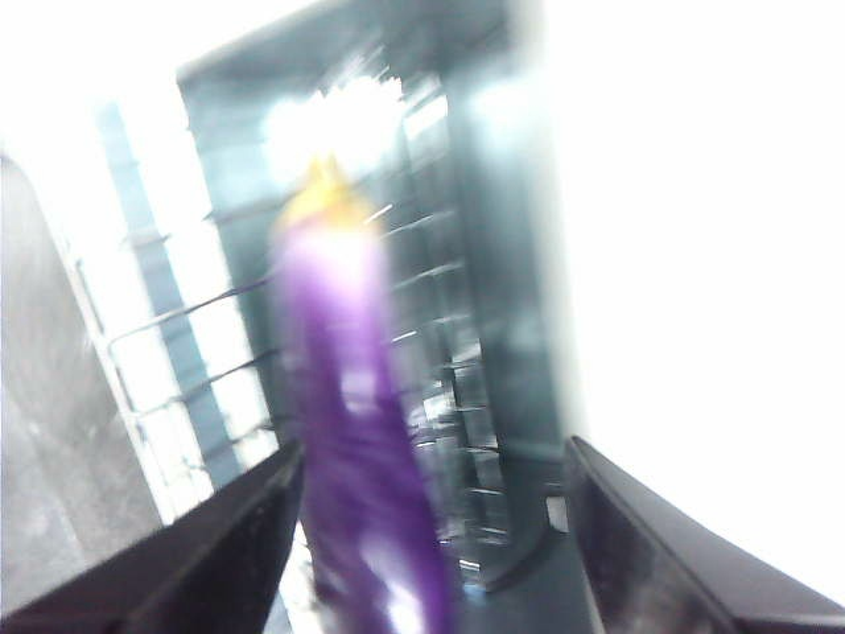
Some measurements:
<question>How far ahead of the fingertips, along the approach axis, is the eggplant at (350,398)?
1) 5.2 cm
2) 2.5 cm</question>
<answer>1) 5.2 cm</answer>
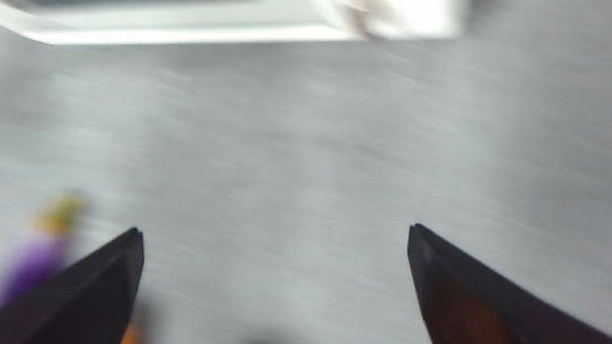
<question>How far ahead of the fingertips, along the approach axis, is the eggplant at (35,263)?
1) 22.8 cm
2) 5.2 cm
3) 47.9 cm
4) 10.9 cm</question>
<answer>1) 22.8 cm</answer>
